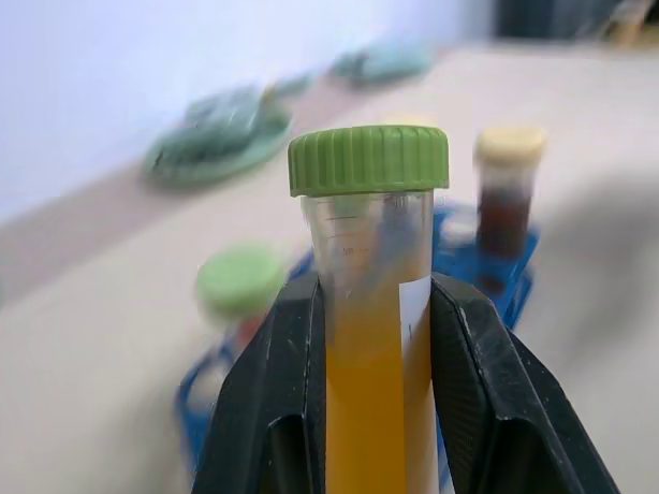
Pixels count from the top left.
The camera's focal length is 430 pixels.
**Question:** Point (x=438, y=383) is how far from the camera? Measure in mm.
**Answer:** 84 millimeters.

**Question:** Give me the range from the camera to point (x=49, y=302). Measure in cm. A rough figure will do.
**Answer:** 38 centimeters.

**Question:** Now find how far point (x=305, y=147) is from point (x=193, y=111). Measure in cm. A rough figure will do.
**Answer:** 60 centimeters.

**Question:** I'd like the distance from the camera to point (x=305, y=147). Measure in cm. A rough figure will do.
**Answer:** 8 centimeters.

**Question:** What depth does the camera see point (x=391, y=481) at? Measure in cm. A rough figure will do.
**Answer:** 9 centimeters.

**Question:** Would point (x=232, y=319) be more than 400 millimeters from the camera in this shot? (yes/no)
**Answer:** No.

